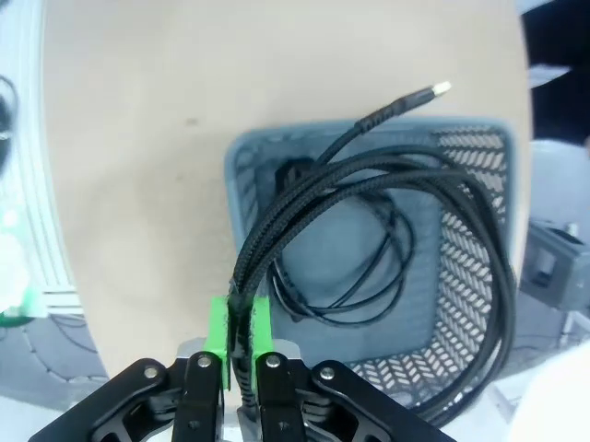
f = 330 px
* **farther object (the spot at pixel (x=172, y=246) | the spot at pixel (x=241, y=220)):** the spot at pixel (x=172, y=246)
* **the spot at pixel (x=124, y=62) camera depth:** 11.4 in
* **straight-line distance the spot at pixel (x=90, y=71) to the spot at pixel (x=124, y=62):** 1.7 in
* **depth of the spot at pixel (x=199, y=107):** 12.3 in
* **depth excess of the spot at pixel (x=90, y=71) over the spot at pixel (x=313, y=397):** 7.7 in
